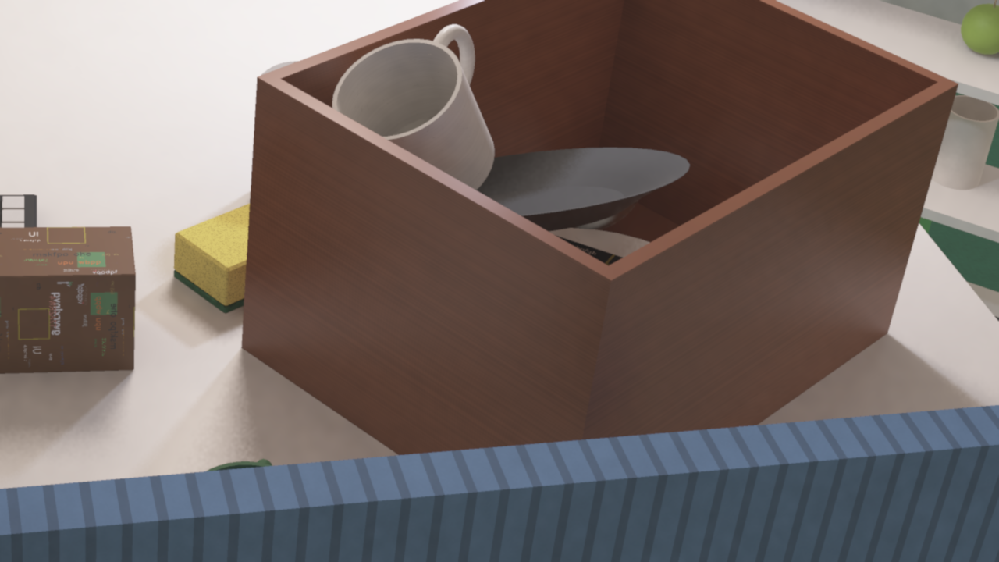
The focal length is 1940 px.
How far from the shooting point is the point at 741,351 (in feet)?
4.29

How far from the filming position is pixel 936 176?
2.58m

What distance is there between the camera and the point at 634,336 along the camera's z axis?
117.5cm

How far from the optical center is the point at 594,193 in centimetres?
136.2

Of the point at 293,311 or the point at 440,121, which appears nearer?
the point at 440,121

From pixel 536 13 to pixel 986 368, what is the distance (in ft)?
1.43

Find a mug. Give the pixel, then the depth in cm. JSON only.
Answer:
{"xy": [415, 95], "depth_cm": 132.4}

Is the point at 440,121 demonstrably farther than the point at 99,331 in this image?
No

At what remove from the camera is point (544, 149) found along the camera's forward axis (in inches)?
61.53

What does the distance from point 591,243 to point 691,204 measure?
0.350ft

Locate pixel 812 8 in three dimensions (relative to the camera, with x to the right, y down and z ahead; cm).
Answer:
(41.0, -35.6, 254.5)

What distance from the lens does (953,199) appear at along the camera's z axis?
254.7 cm

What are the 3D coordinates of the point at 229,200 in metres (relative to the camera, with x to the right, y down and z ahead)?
(-0.216, -0.064, 1.552)

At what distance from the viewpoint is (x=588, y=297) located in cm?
113.8

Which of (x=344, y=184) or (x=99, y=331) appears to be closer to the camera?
(x=344, y=184)

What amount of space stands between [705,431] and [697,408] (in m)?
0.68

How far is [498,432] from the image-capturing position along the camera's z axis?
4.054 feet
